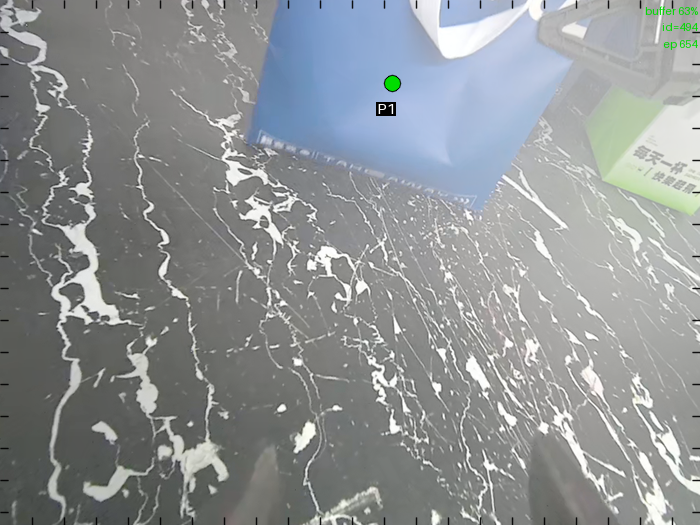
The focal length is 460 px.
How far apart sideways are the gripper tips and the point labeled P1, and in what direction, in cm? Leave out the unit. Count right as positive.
-1.1

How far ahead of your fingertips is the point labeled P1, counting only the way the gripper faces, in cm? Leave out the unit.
25.2

